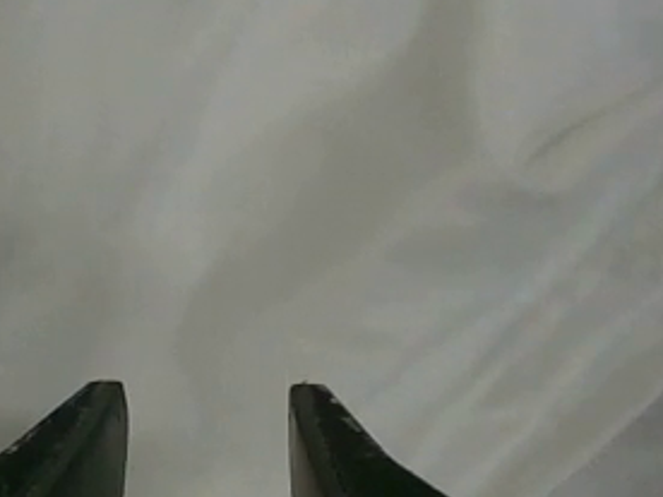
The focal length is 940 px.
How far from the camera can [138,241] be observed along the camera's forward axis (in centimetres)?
19.5

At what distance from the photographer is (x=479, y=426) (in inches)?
8.95

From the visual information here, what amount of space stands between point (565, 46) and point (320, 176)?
76mm

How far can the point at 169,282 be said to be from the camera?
0.647ft

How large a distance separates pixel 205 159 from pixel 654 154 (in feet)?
0.40

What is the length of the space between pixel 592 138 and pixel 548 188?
1.9cm

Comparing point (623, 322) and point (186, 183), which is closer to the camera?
point (186, 183)

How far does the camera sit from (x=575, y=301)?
0.24 meters

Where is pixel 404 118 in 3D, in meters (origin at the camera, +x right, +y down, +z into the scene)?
(0.016, -0.030, 0.223)

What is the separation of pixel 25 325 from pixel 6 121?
0.136ft

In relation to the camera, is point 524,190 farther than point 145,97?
Yes

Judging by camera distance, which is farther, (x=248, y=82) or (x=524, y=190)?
(x=524, y=190)

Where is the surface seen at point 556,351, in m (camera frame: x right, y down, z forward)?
(0.055, 0.026, 0.238)

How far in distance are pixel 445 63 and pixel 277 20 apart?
1.70 inches

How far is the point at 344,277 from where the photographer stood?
214mm

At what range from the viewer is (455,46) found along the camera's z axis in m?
0.23

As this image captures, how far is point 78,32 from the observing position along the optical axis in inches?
7.58

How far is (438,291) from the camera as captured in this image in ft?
0.74

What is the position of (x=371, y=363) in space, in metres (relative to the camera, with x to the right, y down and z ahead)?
(0.009, 0.027, 0.216)

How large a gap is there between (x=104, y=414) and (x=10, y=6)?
0.10 m

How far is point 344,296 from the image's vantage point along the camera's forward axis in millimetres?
214
